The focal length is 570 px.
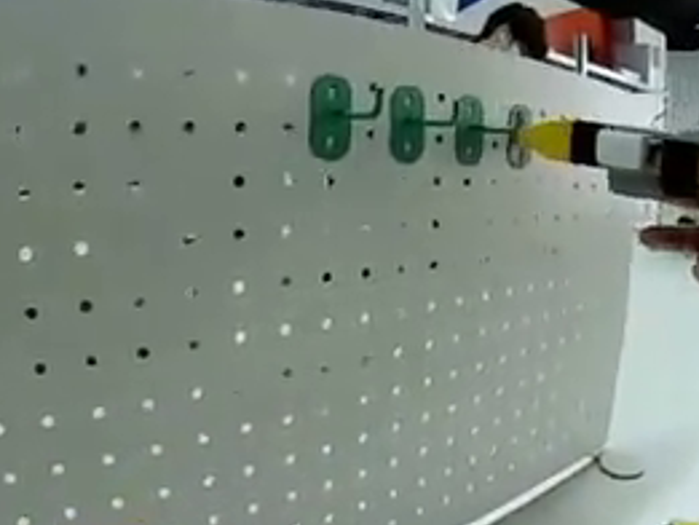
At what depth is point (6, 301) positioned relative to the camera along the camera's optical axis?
0.699ft

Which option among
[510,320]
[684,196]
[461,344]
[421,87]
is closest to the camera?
[684,196]

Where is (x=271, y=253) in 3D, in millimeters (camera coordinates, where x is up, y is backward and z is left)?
(5, -284, 39)

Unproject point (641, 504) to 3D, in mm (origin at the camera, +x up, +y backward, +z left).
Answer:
(-224, -437, -264)

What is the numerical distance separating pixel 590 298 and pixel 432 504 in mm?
225

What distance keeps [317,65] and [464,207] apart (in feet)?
0.444

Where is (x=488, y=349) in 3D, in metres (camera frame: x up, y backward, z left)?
(-0.062, -0.394, -0.099)

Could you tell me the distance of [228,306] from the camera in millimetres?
275

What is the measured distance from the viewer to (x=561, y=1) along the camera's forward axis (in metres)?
4.331

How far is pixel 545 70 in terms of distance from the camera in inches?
15.12

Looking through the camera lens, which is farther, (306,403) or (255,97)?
(306,403)

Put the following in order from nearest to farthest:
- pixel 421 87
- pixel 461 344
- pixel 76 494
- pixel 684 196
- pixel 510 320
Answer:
pixel 76 494 → pixel 684 196 → pixel 421 87 → pixel 461 344 → pixel 510 320

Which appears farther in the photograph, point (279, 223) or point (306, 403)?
point (306, 403)

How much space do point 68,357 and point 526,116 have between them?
0.325m

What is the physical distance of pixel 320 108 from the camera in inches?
11.18

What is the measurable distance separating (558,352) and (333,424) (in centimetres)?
22.4

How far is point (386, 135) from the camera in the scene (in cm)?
31.2

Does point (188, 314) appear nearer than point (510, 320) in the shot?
Yes

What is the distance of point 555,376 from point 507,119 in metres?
0.224

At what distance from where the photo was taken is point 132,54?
227 millimetres

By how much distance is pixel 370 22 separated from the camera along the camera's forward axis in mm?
293

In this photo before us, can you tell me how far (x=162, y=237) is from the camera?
25.1 cm

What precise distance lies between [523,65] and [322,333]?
0.759 ft
